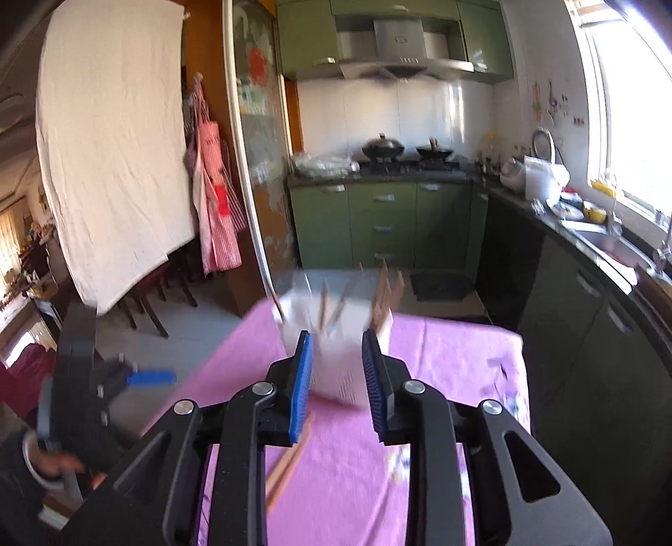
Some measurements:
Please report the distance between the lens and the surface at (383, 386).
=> 8.1 centimeters.
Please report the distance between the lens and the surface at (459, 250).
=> 179.5 centimeters.
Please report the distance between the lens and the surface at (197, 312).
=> 183.4 centimeters.
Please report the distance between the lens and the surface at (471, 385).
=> 35.7 centimeters.
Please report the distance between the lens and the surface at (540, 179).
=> 87.3 centimeters.
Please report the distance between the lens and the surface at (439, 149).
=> 157.3 centimeters.
